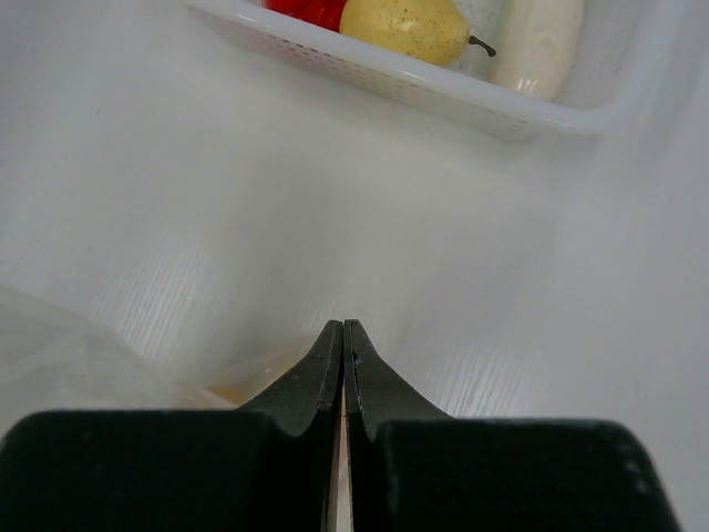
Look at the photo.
Query: I want to know how far the bag at 78,355 is from the camera. Answer in centimetres. Just the number.
Result: 34
Query: The spot at pixel 240,106 — depth, in centimetres? Just the number.
Result: 36
Query: How far away from the viewer does the spot at pixel 102,144 sit, in centimetres? Just the number.
Result: 36
Query: Guess how far the spot at pixel 297,150 is from the lens. Answer in centimetres. Just the number.
Result: 35
